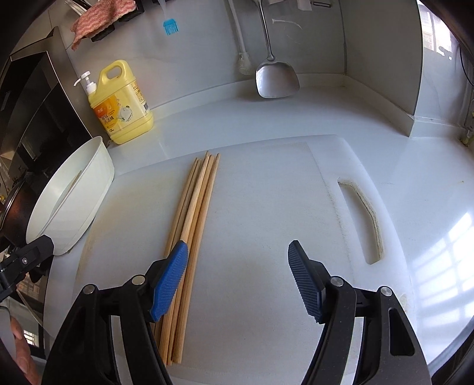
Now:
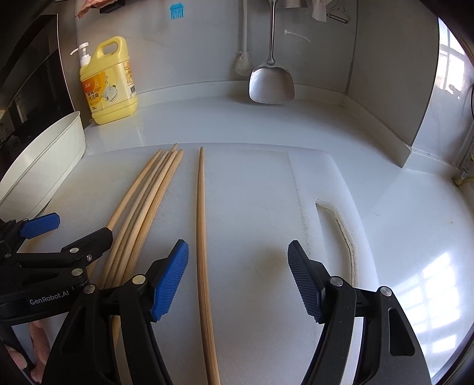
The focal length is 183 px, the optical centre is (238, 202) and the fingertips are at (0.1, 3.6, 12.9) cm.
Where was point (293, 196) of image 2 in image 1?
[318, 178]
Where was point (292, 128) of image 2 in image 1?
[304, 118]
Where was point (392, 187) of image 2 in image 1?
[402, 157]
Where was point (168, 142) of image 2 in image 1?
[196, 150]
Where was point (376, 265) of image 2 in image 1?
[399, 234]
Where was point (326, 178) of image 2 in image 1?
[343, 158]
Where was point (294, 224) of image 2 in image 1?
[322, 201]
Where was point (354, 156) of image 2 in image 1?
[364, 134]
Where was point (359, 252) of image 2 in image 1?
[380, 222]
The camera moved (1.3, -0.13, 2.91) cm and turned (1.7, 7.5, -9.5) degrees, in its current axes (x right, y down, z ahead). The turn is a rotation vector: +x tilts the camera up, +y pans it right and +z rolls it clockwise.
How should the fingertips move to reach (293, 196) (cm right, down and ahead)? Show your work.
In image 1: (318, 178)
Lens distortion: small
With the camera's turn undone = (318, 178) rotated by (-1.7, -7.5, 9.5) degrees = (293, 195)
Shift in y = 195 - 196 = -1 px, too small to triangulate
Estimated depth ≈ 15.9 cm
Right of the camera ≈ 5.0 cm
Down from the camera ≈ -0.6 cm
Offset = (right, down, depth) - fingertips = (5.0, -0.6, 15.9) - (0.1, 3.6, 12.9) = (4.9, -4.2, 3.0) cm
If I closed now, would that point be between the fingertips? no
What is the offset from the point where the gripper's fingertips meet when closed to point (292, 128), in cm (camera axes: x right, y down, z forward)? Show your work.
In image 1: (304, 118)
Lens distortion: too large to triangulate
Estimated depth ≈ 26.4 cm
Right of the camera ≈ 8.6 cm
Down from the camera ≈ -11.7 cm
Offset = (right, down, depth) - fingertips = (8.6, -11.7, 26.4) - (0.1, 3.6, 12.9) = (8.5, -15.3, 13.5) cm
If I closed now, would that point be between the fingertips? no
